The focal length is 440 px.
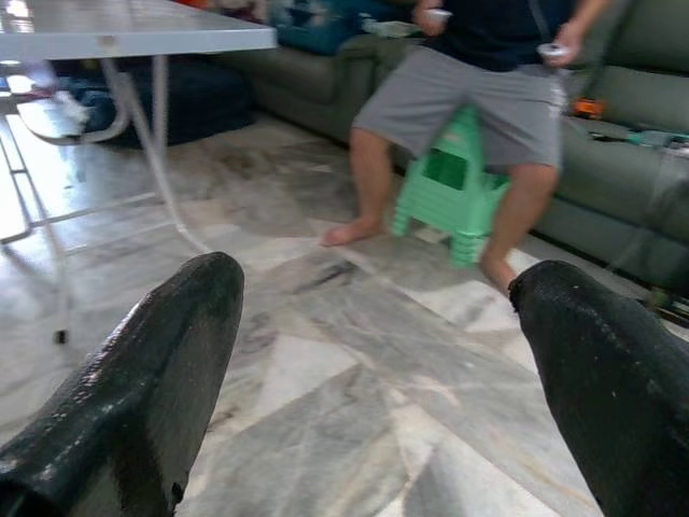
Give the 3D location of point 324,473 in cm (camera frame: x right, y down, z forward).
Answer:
(-3.7, 42.6, 83.7)

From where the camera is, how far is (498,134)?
3.680 feet

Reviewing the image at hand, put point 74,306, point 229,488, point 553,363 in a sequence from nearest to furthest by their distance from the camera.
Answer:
1. point 553,363
2. point 229,488
3. point 74,306

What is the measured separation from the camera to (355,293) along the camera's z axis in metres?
1.263

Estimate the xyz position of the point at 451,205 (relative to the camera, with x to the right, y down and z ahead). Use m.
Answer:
(0.332, -0.146, 1.348)

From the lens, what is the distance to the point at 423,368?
105.0 cm

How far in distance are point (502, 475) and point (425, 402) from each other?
0.205 meters

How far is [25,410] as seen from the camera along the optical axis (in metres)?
0.906

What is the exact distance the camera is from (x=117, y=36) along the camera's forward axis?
0.816 m

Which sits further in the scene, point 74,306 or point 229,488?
point 74,306

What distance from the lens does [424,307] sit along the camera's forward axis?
1.229 meters

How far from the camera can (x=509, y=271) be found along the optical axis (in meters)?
1.283

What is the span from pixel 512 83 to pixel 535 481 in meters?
0.911

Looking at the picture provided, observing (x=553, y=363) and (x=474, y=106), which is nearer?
(x=553, y=363)

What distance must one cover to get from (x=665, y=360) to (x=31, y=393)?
3.838ft

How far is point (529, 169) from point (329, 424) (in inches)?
29.70

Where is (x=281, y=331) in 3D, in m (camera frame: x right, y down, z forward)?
(-0.162, 0.204, 1.130)

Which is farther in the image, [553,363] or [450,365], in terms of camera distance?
[450,365]

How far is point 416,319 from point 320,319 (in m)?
0.260

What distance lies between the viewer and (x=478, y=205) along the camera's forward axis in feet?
4.262

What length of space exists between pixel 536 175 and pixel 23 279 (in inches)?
55.67

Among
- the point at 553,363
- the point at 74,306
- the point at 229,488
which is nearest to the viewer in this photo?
the point at 553,363

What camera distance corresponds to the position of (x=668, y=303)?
41.79 inches
